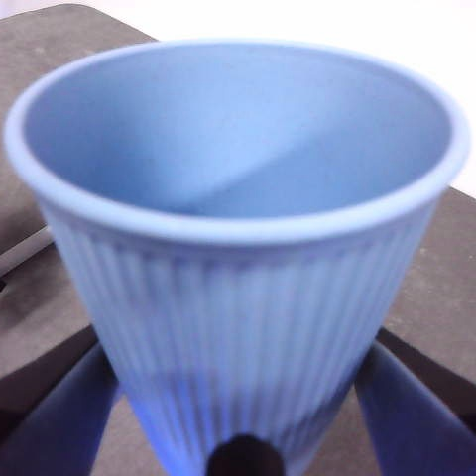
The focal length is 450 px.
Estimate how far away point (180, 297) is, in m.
0.061
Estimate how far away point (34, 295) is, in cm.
45.6
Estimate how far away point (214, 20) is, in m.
0.796
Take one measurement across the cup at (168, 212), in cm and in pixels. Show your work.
Real span ≈ 7.1 cm
Edges: (4, 128), (381, 321)
Span in the image = √((381 - 4)² + (321 - 128)²) = 424 px
